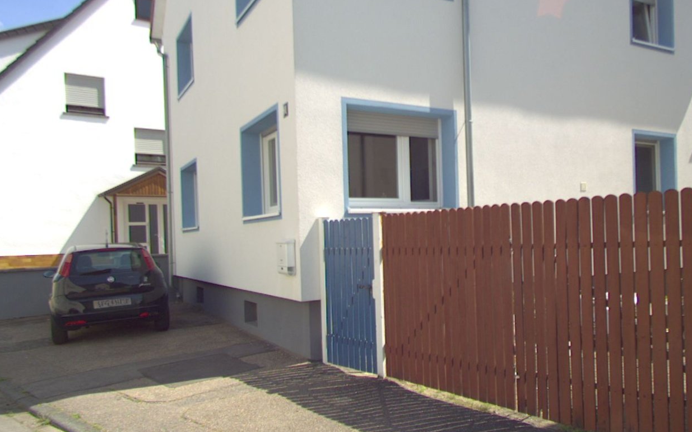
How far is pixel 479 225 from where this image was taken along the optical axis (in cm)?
455

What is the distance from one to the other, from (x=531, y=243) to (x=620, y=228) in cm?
71

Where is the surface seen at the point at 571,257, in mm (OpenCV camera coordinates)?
(1598, 285, 3809)

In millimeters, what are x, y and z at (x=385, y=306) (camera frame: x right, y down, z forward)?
(412, 910, 5685)

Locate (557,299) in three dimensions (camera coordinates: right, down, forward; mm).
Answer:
(1548, 595, 3936)

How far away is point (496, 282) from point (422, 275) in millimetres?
908

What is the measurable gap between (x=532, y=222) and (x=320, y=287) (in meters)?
3.05

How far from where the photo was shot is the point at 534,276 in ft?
13.4

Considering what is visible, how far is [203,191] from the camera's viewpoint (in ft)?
35.6

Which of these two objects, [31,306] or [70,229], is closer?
[31,306]

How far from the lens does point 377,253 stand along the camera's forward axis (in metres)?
5.71

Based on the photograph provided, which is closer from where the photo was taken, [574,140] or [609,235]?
[609,235]

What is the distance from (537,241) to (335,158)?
10.4ft

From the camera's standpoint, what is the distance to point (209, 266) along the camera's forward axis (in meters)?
10.6

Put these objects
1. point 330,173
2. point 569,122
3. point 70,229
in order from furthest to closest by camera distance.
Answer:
point 70,229, point 569,122, point 330,173

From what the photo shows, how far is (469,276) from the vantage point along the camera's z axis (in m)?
4.66

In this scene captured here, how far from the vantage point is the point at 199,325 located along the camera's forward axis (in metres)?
9.64

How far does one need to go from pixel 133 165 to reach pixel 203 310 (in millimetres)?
8146

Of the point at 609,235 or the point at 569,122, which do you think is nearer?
the point at 609,235

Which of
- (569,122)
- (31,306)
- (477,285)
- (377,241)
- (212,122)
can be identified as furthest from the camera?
(31,306)

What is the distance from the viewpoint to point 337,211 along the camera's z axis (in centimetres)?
670

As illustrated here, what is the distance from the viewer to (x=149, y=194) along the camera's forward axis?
17.9 meters

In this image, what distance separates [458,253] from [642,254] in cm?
162
